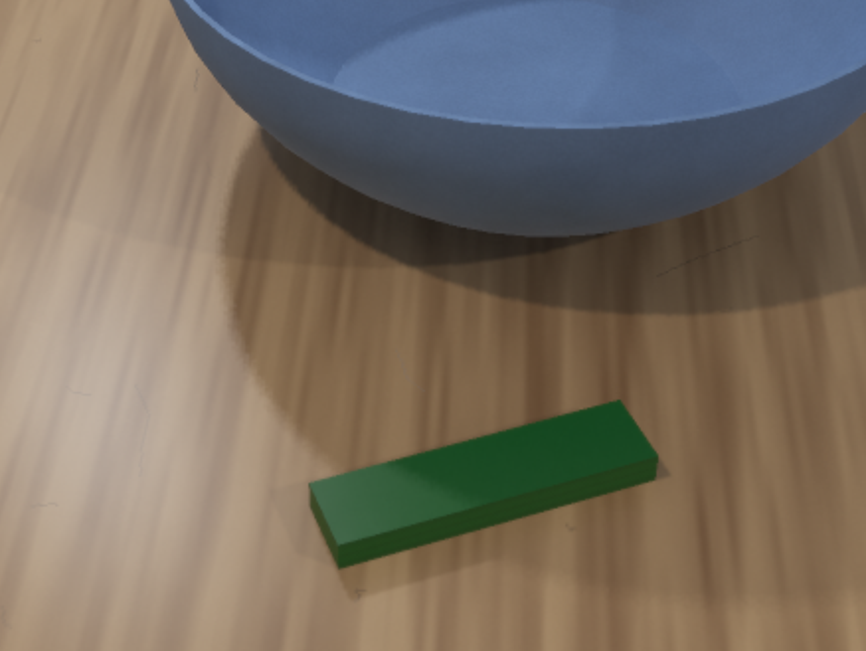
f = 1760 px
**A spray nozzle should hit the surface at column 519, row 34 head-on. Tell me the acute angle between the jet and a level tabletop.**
90°

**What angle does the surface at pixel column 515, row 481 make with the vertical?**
90°

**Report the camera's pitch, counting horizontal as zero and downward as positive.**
41°

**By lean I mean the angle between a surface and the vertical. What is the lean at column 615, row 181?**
19°

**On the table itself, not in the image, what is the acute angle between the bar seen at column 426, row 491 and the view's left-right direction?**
22°

